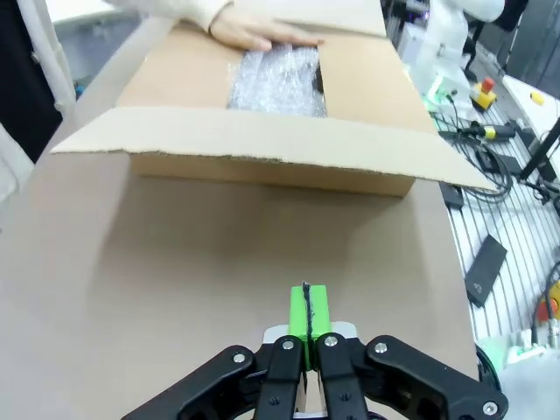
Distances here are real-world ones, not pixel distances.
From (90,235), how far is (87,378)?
0.531 feet

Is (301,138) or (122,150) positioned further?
(301,138)

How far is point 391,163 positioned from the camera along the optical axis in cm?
20.6

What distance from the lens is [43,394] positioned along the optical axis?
21.5 cm

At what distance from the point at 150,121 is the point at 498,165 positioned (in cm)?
76.7

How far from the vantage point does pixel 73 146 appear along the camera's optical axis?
0.624 ft

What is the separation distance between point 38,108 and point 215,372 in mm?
606

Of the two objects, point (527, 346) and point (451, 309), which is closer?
point (451, 309)

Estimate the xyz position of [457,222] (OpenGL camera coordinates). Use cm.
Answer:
(35.5, -1.7, -56.1)

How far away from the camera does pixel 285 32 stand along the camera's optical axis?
385 millimetres

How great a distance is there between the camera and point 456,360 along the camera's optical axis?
0.896 feet

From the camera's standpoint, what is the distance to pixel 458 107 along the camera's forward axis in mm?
765

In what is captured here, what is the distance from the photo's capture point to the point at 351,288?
1.039 feet

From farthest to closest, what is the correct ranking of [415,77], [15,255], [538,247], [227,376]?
1. [415,77]
2. [538,247]
3. [15,255]
4. [227,376]

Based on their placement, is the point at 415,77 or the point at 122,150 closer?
the point at 122,150

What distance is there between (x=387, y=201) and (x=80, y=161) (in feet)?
1.378

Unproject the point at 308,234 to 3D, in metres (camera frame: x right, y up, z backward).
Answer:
(0.034, -0.022, -0.350)

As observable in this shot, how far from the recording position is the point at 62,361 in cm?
24.0

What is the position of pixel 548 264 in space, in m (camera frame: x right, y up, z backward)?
(0.603, -0.113, -0.517)

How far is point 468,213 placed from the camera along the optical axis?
57.6cm

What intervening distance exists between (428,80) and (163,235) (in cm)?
76.6

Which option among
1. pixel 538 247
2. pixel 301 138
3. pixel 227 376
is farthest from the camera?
pixel 538 247

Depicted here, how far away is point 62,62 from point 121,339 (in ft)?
1.753
